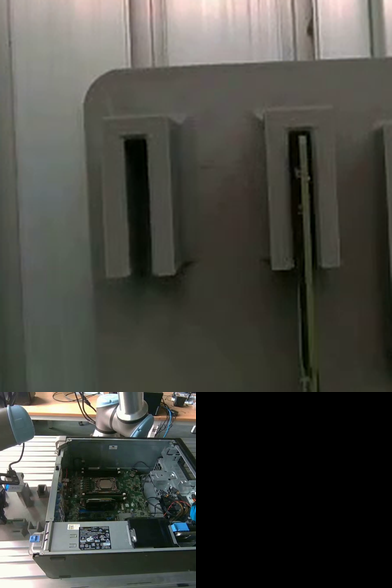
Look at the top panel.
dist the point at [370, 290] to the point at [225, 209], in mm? 42 millimeters
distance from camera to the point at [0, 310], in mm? 188 millimeters
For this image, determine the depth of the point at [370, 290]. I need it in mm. 172 millimeters
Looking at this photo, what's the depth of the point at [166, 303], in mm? 177 millimeters
